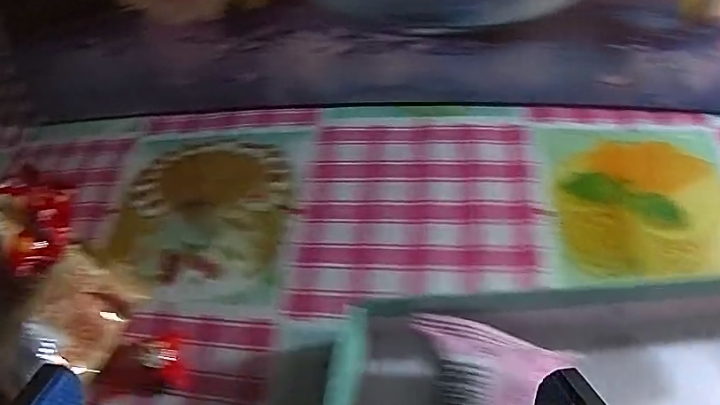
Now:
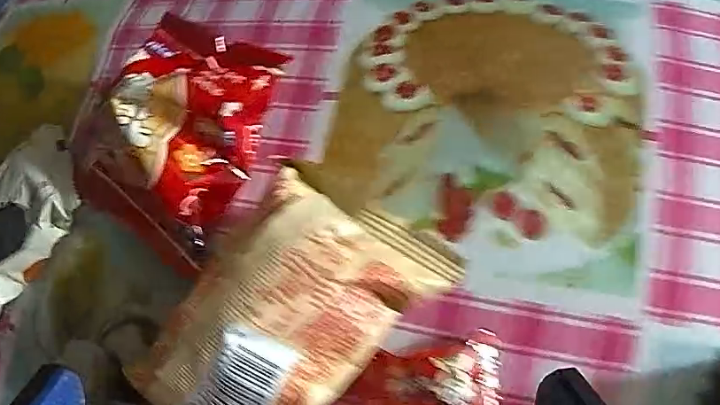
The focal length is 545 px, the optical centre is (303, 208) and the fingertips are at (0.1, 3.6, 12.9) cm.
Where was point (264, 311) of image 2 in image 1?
[45, 310]
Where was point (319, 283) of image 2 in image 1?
[73, 295]
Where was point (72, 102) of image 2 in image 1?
out of view
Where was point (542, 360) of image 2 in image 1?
[215, 348]
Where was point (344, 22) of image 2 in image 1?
[126, 167]
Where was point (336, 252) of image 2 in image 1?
[85, 279]
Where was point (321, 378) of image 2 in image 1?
[81, 358]
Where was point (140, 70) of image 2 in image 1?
[3, 192]
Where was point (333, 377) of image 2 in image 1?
[89, 357]
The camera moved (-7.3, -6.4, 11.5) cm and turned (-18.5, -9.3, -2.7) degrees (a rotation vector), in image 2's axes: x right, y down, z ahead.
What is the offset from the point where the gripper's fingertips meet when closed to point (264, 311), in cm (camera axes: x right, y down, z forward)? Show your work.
Same point in image 1: (45, 310)
Lens distortion: significant, but it mostly cancels in the depth
With the camera's turn undone = (45, 310) rotated by (18.5, 9.3, 2.7) degrees = (148, 122)
Shift in y = 122 - 311 = -189 px
Pixels from centre = 122 - 208 = -86 px
Depth = (focal length * move down - pixels from centre * move ahead) / shift = (545 * (-6.4) - (-86) * 11.5) / (-189) = (-3488 - (-989)) / (-189) = -2499 / (-189) = 13.2 cm
Right of the camera = (x - centre x) * depth / focal length = (264 - 303) * 13.2 / 545 = -0.9 cm
Down from the camera = (y - centre y) * depth / focal length = (311 - 208) * 13.2 / 545 = 2.5 cm
From the fingertips = (right, down, depth) - fingertips = (-0.9, 2.5, 13.2) - (0.1, 3.6, 12.9) = (-1.0, -1.1, 0.3) cm
Between the fingers? maybe
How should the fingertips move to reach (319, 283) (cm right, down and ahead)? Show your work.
Same point in image 1: (73, 295)
Lens distortion: significant, but it mostly cancels in the depth
With the camera's turn undone = (73, 295) rotated by (18.5, 9.3, 2.7) degrees = (172, 109)
Shift in y = 109 - 283 = -174 px
Pixels from centre = 109 - 208 = -99 px
Depth = (focal length * move down - pixels from centre * move ahead) / shift = (545 * (-6.4) - (-99) * 11.5) / (-174) = (-3488 - (-1138.5)) / (-174) = -2349.5 / (-174) = 13.5 cm
Right of the camera = (x - centre x) * depth / focal length = (319 - 303) * 13.5 / 545 = 0.4 cm
Down from the camera = (y - centre y) * depth / focal length = (283 - 208) * 13.5 / 545 = 1.9 cm
From the fingertips = (right, down, depth) - fingertips = (0.4, 1.9, 13.5) - (0.1, 3.6, 12.9) = (0.3, -1.7, 0.6) cm
Between the fingers? maybe
